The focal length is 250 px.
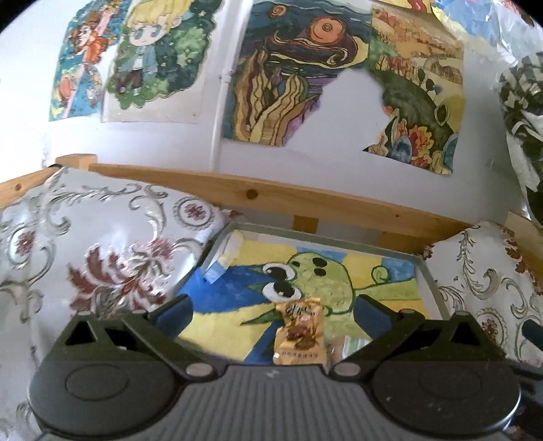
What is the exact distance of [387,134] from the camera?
0.465 metres

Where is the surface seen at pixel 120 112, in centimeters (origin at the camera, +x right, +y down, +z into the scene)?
(-35.4, -28.4, 45.2)

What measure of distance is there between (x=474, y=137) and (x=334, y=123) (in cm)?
38.2

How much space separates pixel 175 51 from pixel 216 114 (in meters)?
0.189

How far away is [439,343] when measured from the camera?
62 millimetres

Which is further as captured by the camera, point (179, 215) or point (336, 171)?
point (336, 171)

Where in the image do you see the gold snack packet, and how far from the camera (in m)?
(299,334), 0.278 m

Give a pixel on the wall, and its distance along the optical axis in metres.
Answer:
(345, 116), 0.457 metres

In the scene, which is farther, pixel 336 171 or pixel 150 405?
pixel 336 171

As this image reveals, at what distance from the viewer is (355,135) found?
0.470 metres

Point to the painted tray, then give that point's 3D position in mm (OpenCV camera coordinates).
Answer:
(428,278), at (262, 73, 365)

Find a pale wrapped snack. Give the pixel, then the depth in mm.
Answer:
(346, 348), 247 mm

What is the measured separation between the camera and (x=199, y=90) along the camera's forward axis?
439 mm

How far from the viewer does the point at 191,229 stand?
348 mm

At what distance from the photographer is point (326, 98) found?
0.444 metres

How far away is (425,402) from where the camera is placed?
0.040 m

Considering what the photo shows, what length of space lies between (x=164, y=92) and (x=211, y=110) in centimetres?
12.2

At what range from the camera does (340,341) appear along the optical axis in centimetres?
25.8

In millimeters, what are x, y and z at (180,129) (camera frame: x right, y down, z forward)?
(-197, -224, 470)

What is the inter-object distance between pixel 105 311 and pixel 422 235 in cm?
56.9

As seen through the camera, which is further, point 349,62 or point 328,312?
point 349,62
